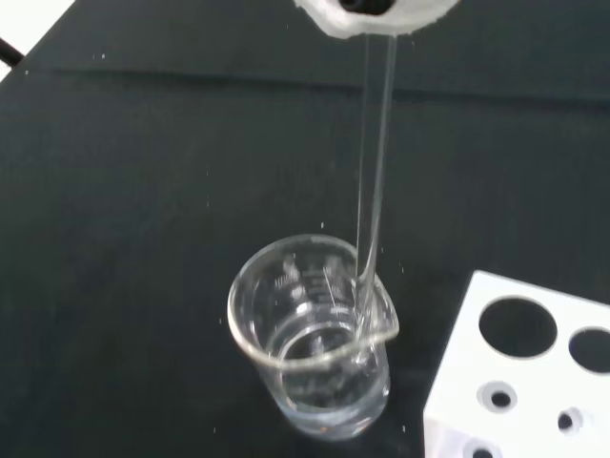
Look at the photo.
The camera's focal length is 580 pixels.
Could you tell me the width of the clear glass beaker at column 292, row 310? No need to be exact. 69 millimeters
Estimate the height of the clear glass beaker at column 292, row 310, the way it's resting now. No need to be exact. 97 millimeters
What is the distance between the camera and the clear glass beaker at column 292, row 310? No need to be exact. 314 millimeters
